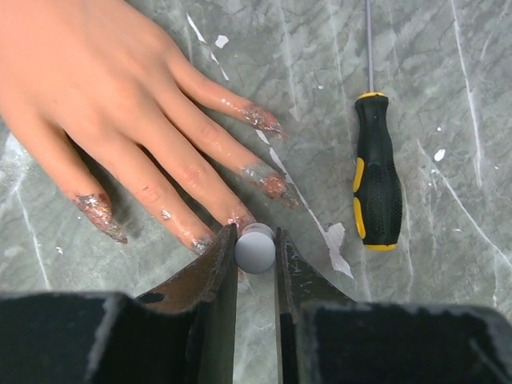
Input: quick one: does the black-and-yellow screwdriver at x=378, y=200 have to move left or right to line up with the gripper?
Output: Left
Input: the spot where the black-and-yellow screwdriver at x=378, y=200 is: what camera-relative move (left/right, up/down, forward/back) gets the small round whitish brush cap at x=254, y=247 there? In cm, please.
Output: Right: 6.0 cm, up: 1.6 cm and forward: 5.4 cm
